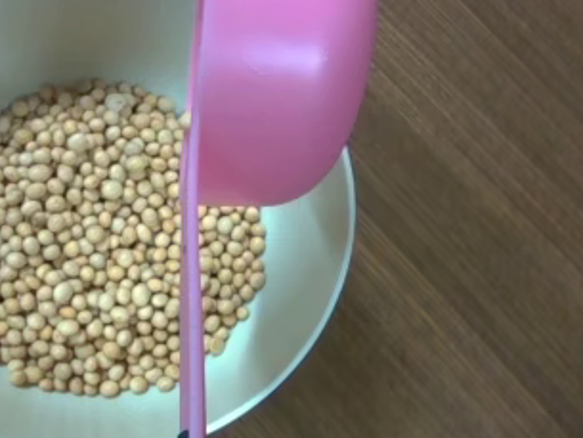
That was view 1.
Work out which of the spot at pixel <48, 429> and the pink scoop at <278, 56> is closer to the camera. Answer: the pink scoop at <278, 56>
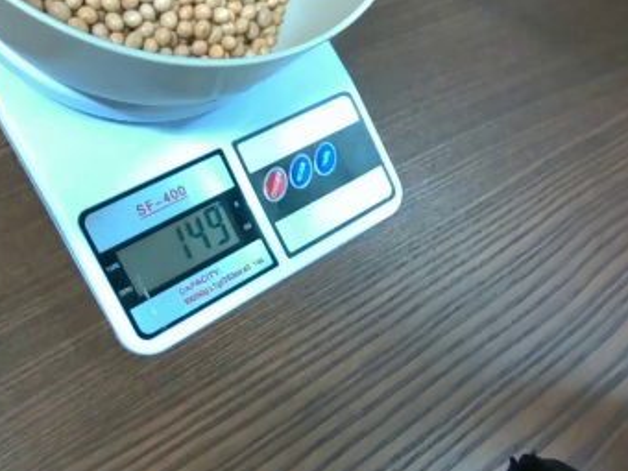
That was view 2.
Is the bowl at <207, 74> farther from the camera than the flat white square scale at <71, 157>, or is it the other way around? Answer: the flat white square scale
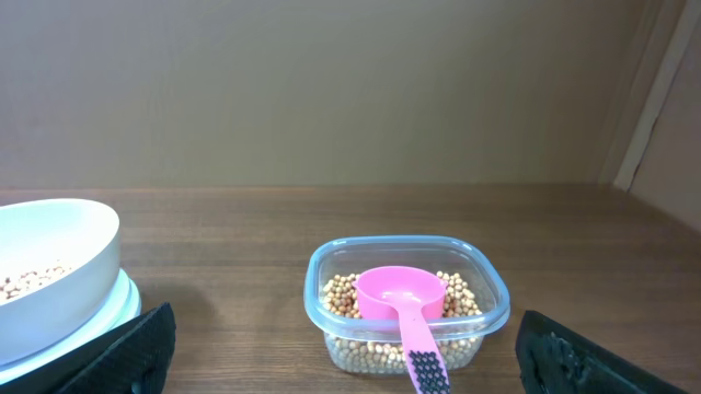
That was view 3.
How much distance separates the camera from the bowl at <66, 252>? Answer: 34.7 centimetres
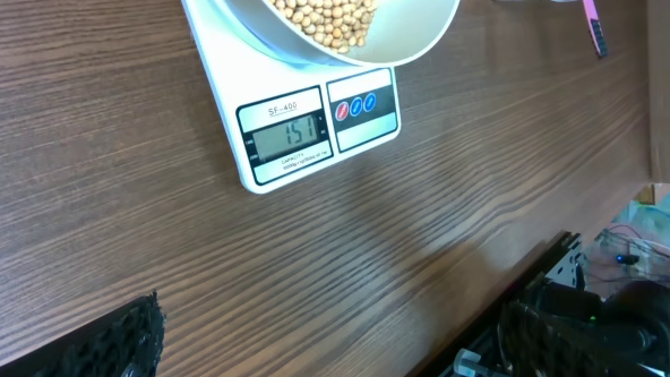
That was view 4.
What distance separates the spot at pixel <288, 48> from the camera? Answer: 19.6 centimetres
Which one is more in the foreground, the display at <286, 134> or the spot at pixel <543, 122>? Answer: the display at <286, 134>
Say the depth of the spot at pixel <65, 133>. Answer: 20.3 centimetres
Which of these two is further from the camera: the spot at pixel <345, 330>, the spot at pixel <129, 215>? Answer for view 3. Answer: the spot at pixel <129, 215>
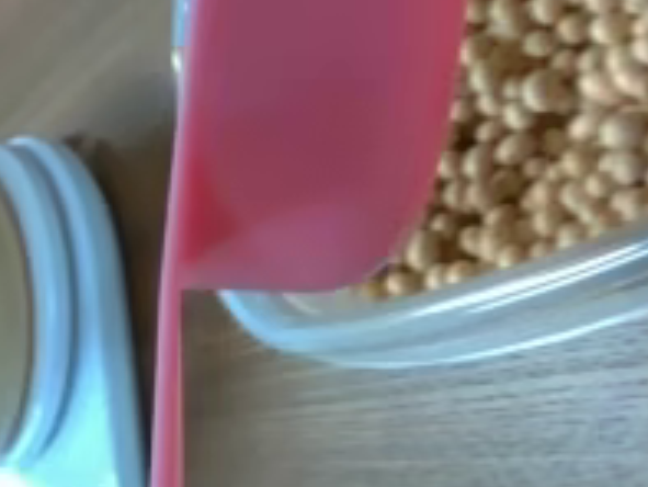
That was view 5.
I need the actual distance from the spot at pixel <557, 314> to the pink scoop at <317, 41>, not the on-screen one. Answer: 7.5 centimetres
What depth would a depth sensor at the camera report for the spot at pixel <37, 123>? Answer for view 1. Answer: 23.4 centimetres
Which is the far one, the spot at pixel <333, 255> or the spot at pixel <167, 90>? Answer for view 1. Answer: the spot at pixel <167, 90>
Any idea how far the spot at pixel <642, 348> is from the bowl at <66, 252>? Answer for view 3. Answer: 55.1 centimetres
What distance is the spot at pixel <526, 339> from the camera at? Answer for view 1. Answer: 32.4 centimetres
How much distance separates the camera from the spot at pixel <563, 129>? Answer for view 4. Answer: 52.9 centimetres
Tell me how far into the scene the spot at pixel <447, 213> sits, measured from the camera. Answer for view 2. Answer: 32.5 centimetres
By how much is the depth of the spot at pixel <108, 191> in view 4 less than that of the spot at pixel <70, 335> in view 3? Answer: 5.2 centimetres
